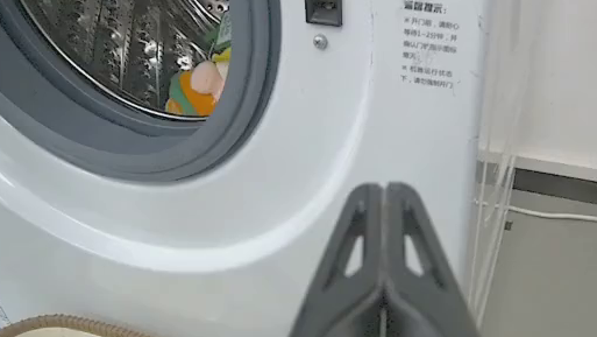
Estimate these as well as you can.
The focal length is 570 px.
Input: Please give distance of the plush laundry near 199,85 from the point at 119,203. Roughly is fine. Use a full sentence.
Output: The distance separating the plush laundry near 199,85 and the point at 119,203 is roughly 153 millimeters.
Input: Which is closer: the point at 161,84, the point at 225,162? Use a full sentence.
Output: Of the point at 161,84 and the point at 225,162, the camera is closer to the point at 225,162.
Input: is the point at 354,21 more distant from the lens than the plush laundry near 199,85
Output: no
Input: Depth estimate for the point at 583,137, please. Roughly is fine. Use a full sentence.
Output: The point at 583,137 lies at roughly 822 millimeters from the camera.
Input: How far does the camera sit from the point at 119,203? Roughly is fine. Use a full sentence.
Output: The estimated depth of the point at 119,203 from the camera is 526 millimeters.
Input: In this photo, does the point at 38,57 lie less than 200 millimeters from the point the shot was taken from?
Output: no
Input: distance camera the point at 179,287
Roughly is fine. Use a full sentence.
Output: The scene depth at the point at 179,287 is 519 millimeters.
